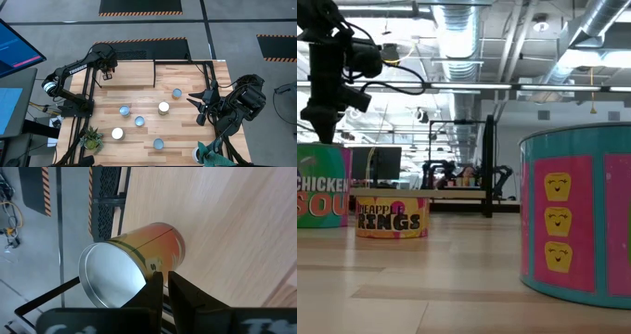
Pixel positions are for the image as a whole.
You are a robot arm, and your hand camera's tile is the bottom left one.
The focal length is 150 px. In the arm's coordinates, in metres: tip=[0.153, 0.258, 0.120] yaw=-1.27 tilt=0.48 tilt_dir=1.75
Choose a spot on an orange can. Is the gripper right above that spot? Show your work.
Orange can: at (139, 266)
Where the gripper would land: (191, 249)
Gap right in the image ≈ -0.013 m
Gap up in the image ≈ 0.011 m, ignoring height (the point only appears below the landing spot because of the viewpoint)
Image right, in the arm's axes = (cos(yaw), sin(yaw)) = (cos(-1.27), sin(-1.27)) = (0.296, -0.955)
Image up, in the arm's axes = (-sin(yaw), cos(yaw)) = (0.955, 0.296)
Move = gap right × image right + gap up × image up = -0.013 × (0.296, -0.955) + 0.011 × (0.955, 0.296) = (0.007, 0.016) m
New position = tip + move = (0.153, 0.258) + (0.007, 0.016) = (0.160, 0.274) m
Distance to move = √(0.007² + 0.016²) = 0.017 m
Lined up (within 0.02 m)? 0.017 < 0.02, so yes
